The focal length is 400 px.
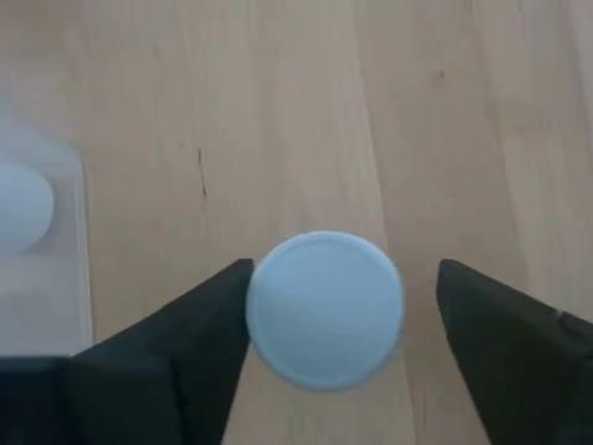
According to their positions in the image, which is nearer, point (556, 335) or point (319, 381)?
point (556, 335)

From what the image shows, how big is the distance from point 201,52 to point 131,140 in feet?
0.169

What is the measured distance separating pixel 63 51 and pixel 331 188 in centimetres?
15.2

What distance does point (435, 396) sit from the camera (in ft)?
0.475

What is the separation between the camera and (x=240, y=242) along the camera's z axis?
0.548ft

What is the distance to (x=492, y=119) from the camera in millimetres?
153

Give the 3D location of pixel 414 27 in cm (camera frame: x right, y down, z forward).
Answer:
(4.9, -8.1, 16.4)

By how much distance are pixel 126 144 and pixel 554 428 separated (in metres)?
0.184

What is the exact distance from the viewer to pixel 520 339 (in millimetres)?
70

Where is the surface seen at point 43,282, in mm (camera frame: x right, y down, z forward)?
(-115, 27, 183)

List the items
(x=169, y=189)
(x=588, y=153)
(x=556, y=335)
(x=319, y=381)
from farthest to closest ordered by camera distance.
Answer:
(x=169, y=189), (x=588, y=153), (x=319, y=381), (x=556, y=335)

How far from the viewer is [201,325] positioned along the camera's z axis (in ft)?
0.230

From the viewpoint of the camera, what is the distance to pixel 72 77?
7.67 inches

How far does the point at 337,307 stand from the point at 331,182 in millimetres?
82

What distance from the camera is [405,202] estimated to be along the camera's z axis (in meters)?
0.156

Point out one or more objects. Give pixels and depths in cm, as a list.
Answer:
- white pill bottle (324, 310): 9.0 cm

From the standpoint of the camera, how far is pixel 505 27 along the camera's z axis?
15.7 centimetres

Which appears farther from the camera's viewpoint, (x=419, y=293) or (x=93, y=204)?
(x=93, y=204)
